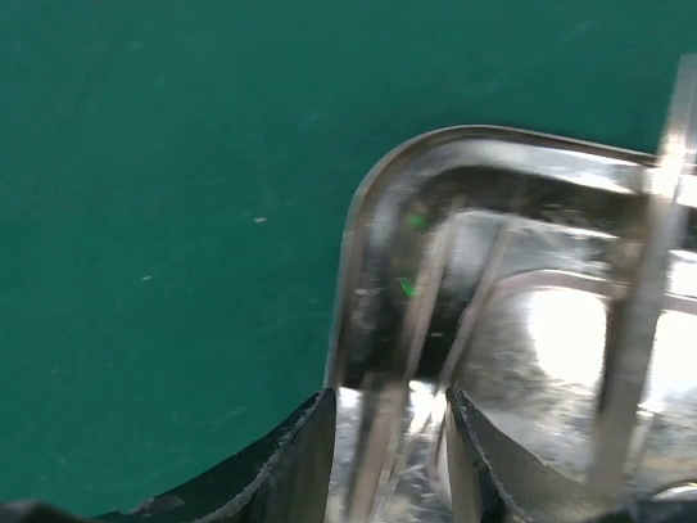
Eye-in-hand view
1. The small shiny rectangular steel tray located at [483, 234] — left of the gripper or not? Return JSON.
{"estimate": false}
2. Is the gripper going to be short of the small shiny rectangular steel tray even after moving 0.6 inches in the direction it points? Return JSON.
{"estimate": true}
